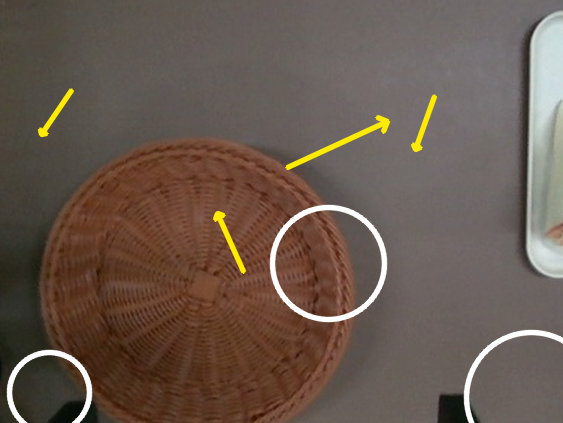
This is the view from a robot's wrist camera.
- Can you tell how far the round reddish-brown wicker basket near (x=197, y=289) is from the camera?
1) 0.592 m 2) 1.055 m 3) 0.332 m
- 1) 0.592 m
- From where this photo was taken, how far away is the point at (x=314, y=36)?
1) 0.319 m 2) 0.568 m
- 2) 0.568 m
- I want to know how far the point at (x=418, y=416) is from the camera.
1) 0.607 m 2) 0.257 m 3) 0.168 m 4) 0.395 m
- 1) 0.607 m
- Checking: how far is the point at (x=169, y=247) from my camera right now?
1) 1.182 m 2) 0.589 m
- 2) 0.589 m
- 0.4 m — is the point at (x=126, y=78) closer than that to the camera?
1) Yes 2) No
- 2) No
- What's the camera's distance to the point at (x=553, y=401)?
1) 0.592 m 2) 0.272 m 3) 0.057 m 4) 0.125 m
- 1) 0.592 m
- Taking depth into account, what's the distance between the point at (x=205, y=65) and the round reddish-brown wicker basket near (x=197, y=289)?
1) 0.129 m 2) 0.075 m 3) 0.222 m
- 3) 0.222 m
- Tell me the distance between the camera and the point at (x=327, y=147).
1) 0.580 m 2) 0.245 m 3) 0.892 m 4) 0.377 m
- 1) 0.580 m
